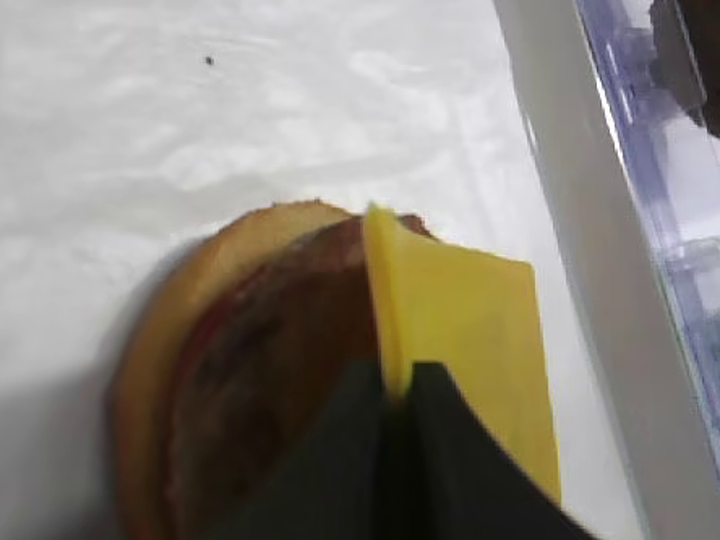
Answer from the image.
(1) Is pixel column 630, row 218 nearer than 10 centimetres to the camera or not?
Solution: No.
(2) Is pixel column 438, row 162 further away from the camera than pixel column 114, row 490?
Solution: Yes.
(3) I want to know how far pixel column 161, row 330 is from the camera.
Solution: 15.8 centimetres.
